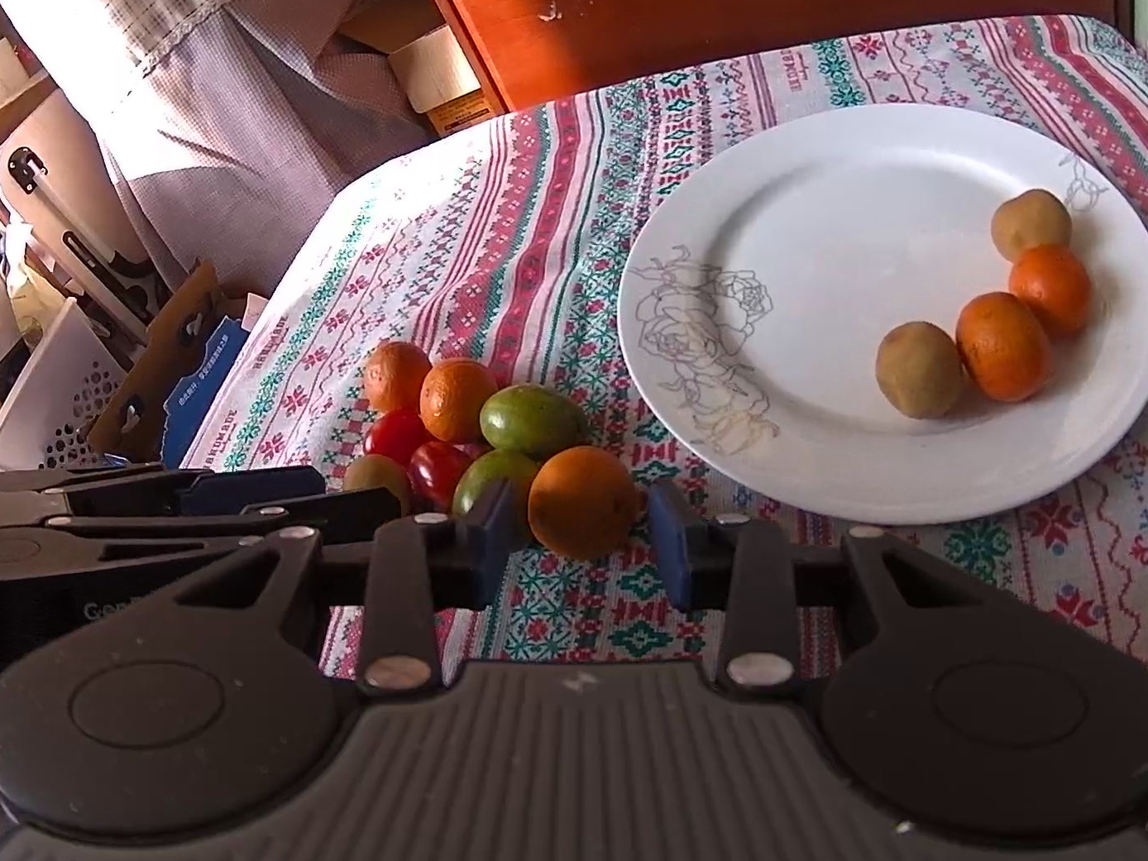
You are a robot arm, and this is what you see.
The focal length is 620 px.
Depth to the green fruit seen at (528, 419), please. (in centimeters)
19.8 cm.
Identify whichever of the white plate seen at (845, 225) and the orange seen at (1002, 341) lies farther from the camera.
The white plate.
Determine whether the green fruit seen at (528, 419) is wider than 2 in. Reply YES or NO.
NO.
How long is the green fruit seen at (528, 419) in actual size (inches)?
1.5 in.
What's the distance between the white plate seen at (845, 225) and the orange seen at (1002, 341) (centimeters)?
9.9 cm.
